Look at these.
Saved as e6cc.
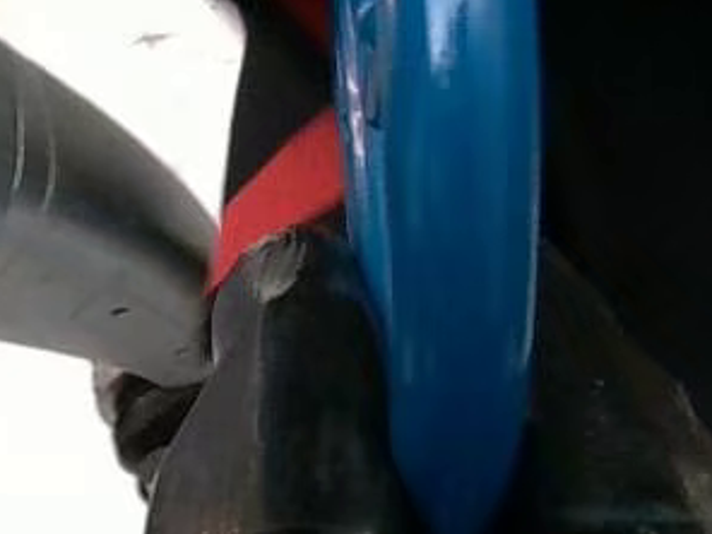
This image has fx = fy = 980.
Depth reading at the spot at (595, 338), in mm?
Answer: 73 millimetres
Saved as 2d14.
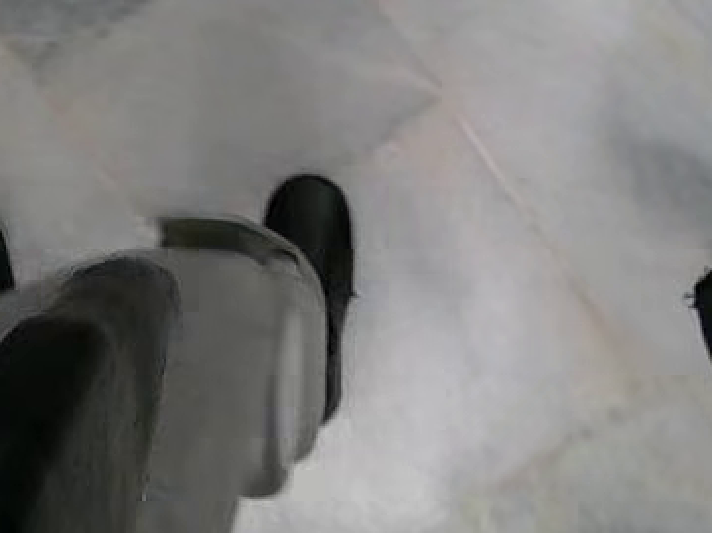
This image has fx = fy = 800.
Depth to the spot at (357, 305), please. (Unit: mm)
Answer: 623 millimetres
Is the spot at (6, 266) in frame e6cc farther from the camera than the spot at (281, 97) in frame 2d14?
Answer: no
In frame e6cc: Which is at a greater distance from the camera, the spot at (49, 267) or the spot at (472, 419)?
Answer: the spot at (49, 267)
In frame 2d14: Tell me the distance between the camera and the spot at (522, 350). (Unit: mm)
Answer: 623 millimetres
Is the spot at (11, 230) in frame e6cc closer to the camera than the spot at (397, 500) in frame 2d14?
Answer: yes
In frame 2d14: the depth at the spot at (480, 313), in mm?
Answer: 621 millimetres
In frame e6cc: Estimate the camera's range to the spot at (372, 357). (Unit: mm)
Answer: 66 millimetres
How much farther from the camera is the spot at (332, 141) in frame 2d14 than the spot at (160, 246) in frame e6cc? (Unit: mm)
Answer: 283 millimetres
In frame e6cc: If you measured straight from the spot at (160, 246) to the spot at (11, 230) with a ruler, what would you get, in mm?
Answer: 57 millimetres
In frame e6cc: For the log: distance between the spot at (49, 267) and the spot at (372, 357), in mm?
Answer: 252 millimetres
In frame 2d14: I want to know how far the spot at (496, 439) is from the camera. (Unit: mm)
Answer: 630 millimetres
